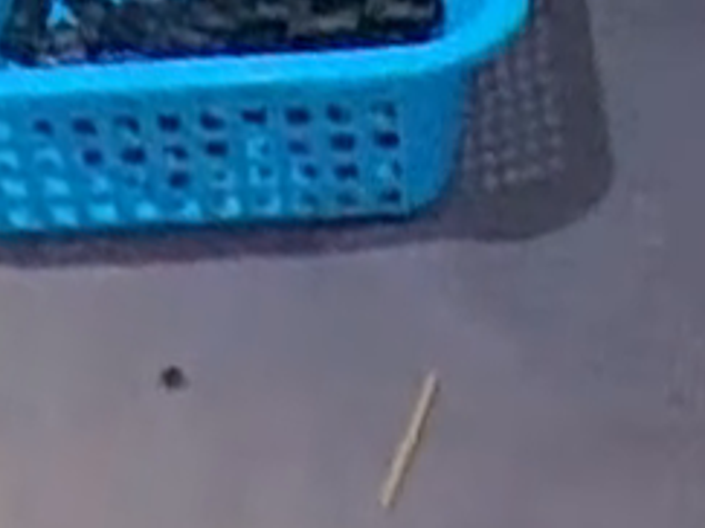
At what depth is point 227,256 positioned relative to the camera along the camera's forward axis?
697 mm

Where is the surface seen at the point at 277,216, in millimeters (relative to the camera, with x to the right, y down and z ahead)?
(-24, -16, 697)

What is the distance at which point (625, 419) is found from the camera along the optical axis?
62.5cm

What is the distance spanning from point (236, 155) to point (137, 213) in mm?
42

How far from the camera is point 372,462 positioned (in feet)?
1.971

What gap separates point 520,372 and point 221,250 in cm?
12.0

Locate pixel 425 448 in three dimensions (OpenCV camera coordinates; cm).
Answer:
(2.0, 5.1, 60.1)

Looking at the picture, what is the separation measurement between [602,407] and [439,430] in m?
0.052

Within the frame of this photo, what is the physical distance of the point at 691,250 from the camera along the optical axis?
27.12 inches

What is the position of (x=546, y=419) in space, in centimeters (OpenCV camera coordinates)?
(5.6, 4.5, 61.9)

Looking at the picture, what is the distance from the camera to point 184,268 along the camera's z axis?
69.3cm

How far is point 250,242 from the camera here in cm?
69.8

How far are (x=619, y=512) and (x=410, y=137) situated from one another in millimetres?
142

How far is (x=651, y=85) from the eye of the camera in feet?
2.314

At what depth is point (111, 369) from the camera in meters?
0.646

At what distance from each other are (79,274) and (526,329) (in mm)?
153

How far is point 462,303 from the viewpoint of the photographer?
0.657 meters

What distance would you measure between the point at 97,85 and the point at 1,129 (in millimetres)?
39
